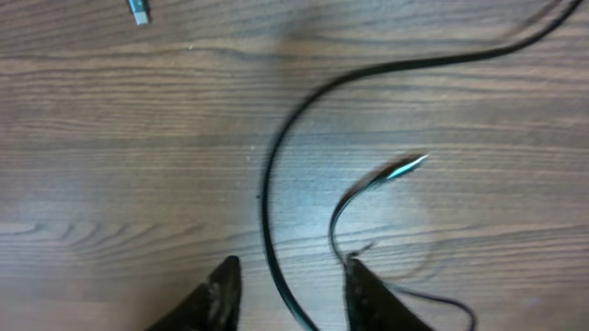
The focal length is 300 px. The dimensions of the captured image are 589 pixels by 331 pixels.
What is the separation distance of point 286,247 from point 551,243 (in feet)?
0.784

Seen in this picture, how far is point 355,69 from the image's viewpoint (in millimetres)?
211

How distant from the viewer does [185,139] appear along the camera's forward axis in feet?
0.817

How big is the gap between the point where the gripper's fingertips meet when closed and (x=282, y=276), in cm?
23.2

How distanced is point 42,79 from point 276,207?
21.6cm

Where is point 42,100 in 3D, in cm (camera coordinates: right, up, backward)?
(-20.9, 5.4, -24.4)

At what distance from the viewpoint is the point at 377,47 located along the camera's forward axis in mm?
203

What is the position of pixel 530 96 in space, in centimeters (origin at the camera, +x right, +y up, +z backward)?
(16.6, 5.0, -20.9)

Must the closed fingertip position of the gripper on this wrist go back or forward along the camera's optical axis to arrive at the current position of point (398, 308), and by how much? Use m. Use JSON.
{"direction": "back", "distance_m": 0.032}

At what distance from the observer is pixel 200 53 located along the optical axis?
21.6 cm

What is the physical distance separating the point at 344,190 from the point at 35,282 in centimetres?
38.5

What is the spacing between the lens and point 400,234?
0.899ft

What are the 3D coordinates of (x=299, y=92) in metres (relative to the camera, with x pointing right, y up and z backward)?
(0.003, 0.055, -0.223)

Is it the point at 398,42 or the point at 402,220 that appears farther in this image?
the point at 402,220

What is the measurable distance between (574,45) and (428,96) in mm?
92

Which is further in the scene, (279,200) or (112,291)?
(112,291)

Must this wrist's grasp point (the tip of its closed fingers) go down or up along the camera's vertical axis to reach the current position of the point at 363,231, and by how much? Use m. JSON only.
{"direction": "down", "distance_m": 0.026}

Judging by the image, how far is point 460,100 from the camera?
0.215 m

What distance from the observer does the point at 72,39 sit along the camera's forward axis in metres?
0.220

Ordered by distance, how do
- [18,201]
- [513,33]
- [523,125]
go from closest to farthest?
[513,33] → [523,125] → [18,201]

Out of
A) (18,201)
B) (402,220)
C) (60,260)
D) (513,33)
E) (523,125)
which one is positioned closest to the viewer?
(513,33)

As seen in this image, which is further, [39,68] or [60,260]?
[60,260]

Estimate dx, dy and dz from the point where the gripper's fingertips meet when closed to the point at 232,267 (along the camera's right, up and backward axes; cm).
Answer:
(-1.7, 0.6, 1.2)

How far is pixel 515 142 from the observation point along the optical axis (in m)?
0.225

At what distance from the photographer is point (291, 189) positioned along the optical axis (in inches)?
10.31

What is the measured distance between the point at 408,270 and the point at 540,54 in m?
0.208

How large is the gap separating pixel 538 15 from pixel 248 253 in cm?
29.5
